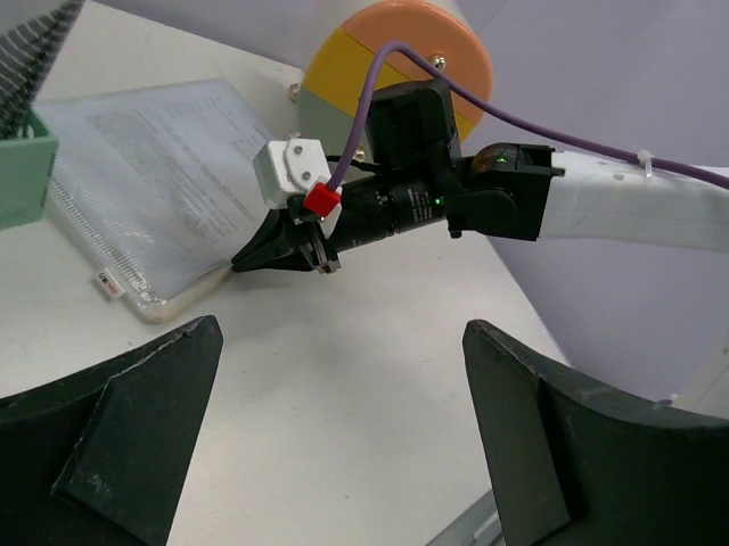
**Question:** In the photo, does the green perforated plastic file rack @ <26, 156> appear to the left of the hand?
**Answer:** Yes.

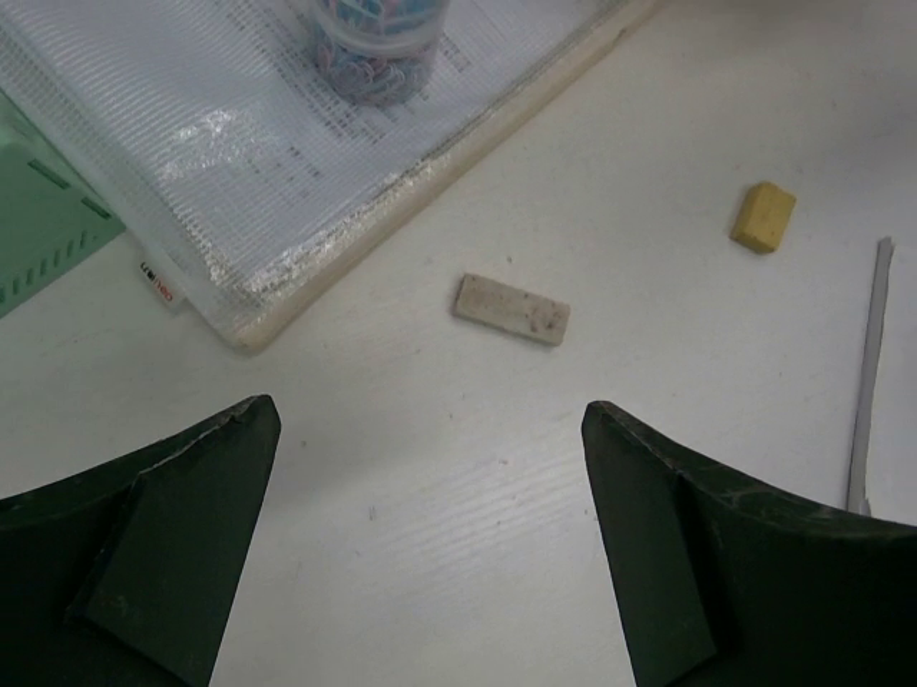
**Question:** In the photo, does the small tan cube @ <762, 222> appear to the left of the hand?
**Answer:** No.

